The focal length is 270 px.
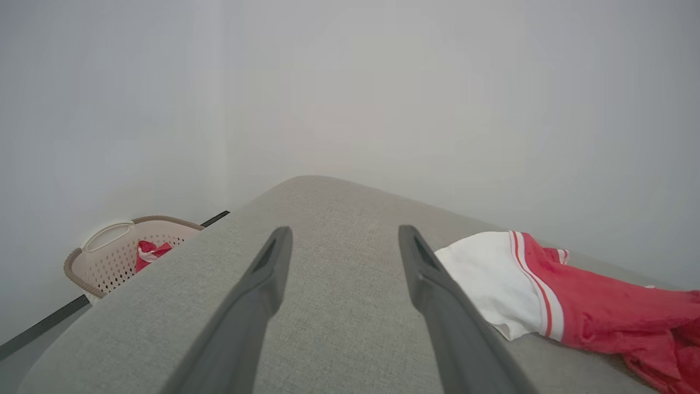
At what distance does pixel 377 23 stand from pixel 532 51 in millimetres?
300

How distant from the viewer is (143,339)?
0.22 metres

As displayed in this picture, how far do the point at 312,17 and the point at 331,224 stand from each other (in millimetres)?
475

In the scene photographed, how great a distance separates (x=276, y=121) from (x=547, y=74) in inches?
24.11

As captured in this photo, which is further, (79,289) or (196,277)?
(79,289)

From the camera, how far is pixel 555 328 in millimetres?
244

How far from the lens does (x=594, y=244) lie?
1.914 feet

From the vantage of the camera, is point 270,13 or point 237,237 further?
point 270,13

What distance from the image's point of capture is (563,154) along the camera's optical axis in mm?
532

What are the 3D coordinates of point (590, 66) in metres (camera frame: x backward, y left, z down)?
(-0.463, -0.440, -0.222)

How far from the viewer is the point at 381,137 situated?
63.1cm

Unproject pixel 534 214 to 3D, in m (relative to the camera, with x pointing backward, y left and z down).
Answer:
(-0.596, -0.420, 0.059)

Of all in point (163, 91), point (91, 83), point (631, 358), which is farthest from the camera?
point (163, 91)

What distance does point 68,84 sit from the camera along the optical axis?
1.434 ft

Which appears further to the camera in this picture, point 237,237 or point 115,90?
point 115,90

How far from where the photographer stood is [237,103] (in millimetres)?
745

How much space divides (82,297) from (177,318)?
1.848ft

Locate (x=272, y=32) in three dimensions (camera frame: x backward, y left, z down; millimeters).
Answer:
(-624, 178, -370)

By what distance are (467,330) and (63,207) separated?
715mm

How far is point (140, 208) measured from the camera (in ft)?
2.14

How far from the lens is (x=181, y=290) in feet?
0.86

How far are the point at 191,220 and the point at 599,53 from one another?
42.21 inches

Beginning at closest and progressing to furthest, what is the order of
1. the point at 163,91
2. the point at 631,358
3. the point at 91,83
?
the point at 631,358 → the point at 91,83 → the point at 163,91
